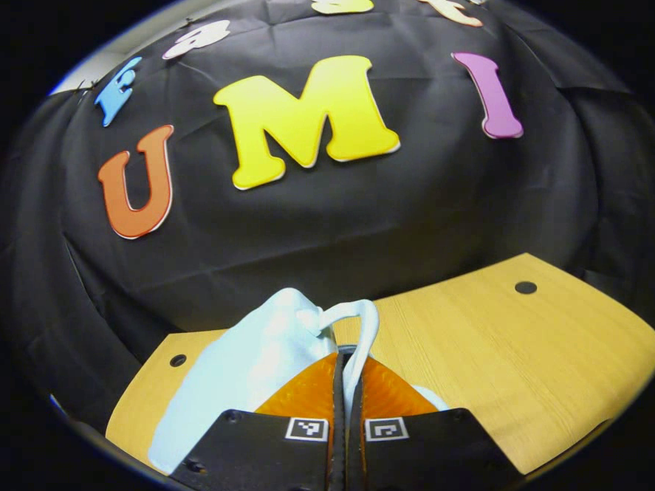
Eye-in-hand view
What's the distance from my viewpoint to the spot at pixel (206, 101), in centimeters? 37.9 cm
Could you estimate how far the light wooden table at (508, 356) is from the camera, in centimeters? 24.2 cm
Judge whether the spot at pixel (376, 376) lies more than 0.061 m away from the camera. yes
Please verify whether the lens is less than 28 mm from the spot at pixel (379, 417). no
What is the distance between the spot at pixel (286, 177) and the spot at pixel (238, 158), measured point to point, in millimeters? 114 mm
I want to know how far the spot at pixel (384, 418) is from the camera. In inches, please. 2.5 in
